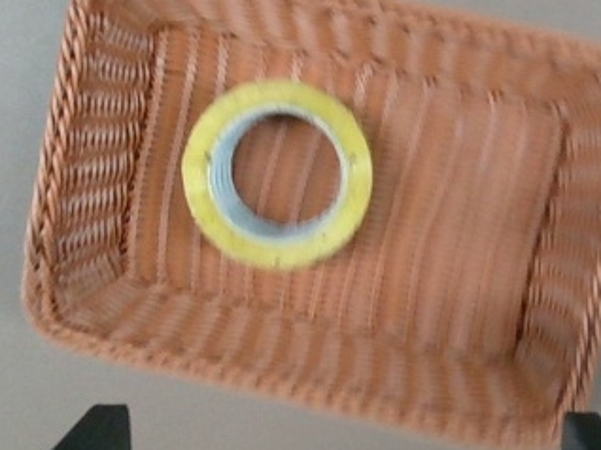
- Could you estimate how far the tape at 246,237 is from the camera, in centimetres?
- 43.3 centimetres, roughly.
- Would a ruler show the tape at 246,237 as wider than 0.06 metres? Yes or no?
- Yes.
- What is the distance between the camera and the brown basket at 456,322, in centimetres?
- Around 48.8 centimetres.
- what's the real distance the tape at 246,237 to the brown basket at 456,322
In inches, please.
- I'd say 6.0 inches.
